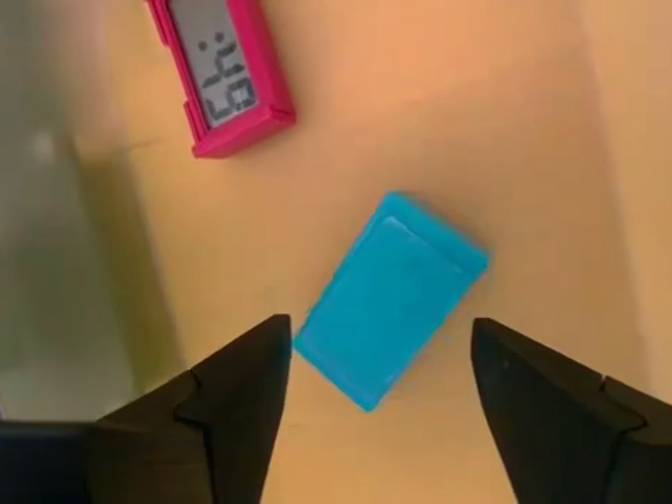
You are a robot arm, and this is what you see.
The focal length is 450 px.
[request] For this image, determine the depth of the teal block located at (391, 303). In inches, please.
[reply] 5 inches
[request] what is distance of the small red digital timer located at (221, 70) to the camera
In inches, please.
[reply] 6 inches
